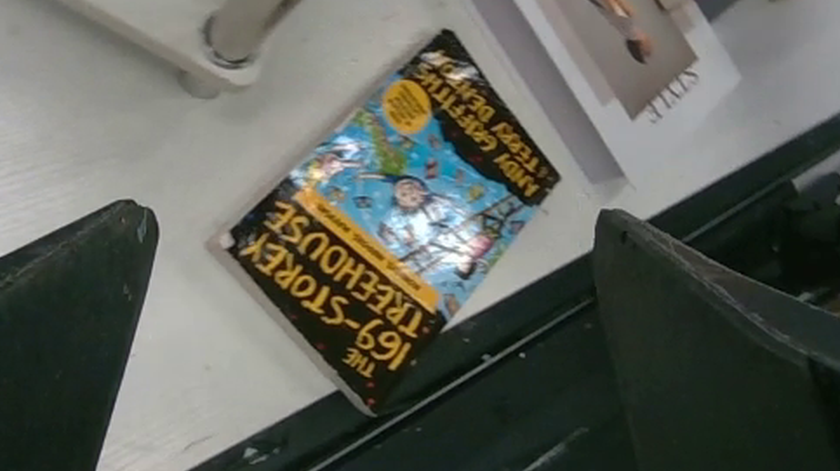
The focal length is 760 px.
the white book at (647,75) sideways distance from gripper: 0.18 m to the right
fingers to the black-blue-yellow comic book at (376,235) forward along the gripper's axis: 0.14 m
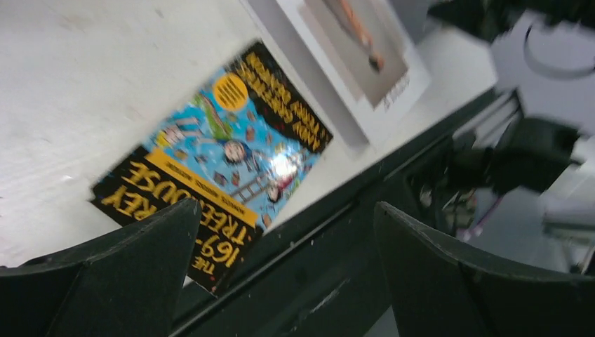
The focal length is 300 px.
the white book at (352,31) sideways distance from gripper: 0.06 m to the right
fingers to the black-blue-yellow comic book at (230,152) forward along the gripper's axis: 0.10 m
